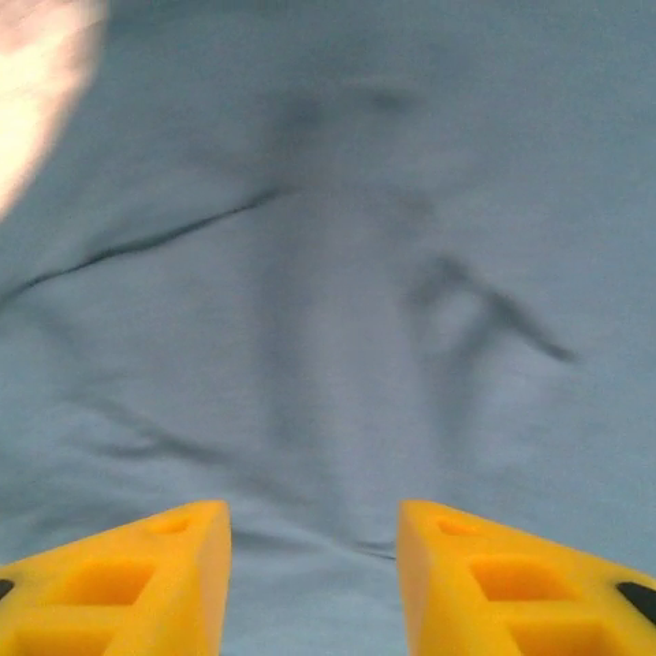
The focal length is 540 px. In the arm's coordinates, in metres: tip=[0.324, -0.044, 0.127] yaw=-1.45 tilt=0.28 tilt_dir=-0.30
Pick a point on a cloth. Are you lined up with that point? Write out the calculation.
Cloth: at (335, 260)
Where the gripper would land: (277, 362)
Offset right in the picture ≈ 0.023 m
Offset up in the picture ≈ 0.039 m
Picture right, in the arm's axes = (cos(yaw), sin(yaw)) = (cos(-1.45), sin(-1.45)) = (0.121, -0.993)
Picture up, in the arm's axes = (-sin(yaw), cos(yaw)) = (0.993, 0.121)
Move = offset right · picture right + offset up · picture up = 0.023 · (0.121, -0.993) + 0.039 · (0.993, 0.121) = (0.042, -0.018) m
Target = tip + move = (0.324, -0.044) + (0.042, -0.018) = (0.366, -0.062) m
Distance to move = √(0.042² + (-0.018)²) = 0.046 m
Lined up (within 0.02 m)? 0.046 ≥ 0.02, so no
